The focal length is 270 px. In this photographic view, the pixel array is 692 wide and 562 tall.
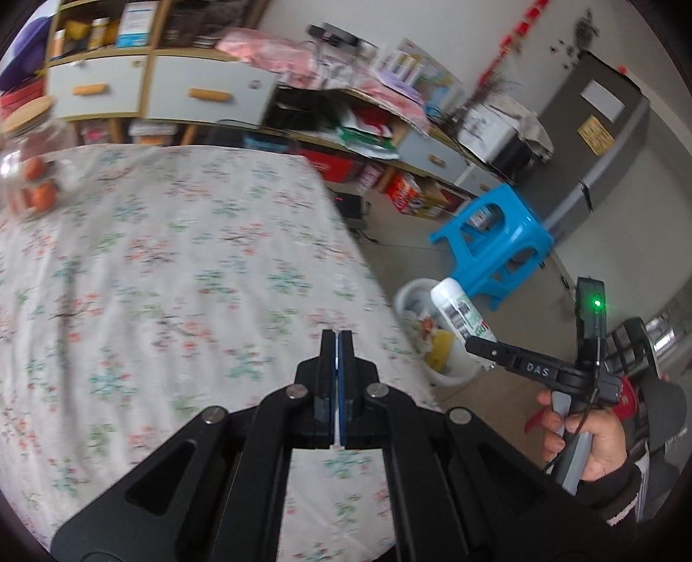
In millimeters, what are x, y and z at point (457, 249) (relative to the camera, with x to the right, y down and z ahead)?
(510, -96, 1039)

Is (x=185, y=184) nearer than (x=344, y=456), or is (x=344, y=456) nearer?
(x=344, y=456)

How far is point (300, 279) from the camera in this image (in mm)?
305

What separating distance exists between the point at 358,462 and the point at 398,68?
125.0cm

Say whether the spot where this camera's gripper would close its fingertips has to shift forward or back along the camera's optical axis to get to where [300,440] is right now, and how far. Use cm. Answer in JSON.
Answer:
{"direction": "back", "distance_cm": 6.3}

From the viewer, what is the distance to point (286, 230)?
34.1cm

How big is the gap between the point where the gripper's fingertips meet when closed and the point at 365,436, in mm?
66

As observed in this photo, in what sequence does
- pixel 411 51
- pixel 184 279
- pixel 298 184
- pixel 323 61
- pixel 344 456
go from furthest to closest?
pixel 411 51
pixel 323 61
pixel 298 184
pixel 184 279
pixel 344 456

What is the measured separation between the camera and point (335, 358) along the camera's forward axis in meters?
0.10

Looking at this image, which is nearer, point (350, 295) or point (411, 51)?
point (350, 295)

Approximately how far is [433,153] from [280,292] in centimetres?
106.8

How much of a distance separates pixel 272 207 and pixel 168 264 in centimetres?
16.8

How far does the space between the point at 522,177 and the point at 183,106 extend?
1.83 meters

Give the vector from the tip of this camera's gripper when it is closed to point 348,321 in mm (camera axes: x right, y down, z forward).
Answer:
(14, 21, 169)

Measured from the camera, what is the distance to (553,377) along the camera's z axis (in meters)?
0.15

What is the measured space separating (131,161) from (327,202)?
31.9cm

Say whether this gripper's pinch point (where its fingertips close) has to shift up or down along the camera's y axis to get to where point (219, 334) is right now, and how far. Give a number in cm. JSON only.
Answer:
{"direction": "down", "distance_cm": 2.3}

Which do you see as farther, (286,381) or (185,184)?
(185,184)

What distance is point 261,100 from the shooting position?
64.3 cm

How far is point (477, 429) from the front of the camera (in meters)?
0.06

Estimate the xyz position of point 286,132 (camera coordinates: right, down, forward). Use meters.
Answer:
(-0.162, -0.462, 0.783)

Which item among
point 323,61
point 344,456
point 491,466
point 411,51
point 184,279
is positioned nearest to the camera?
point 491,466

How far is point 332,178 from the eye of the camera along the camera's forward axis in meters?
1.09

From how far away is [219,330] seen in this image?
0.23m

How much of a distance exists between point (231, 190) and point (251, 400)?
0.893ft

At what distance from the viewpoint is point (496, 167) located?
118.2 cm

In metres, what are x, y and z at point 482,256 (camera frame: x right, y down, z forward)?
(0.574, -0.062, 0.930)
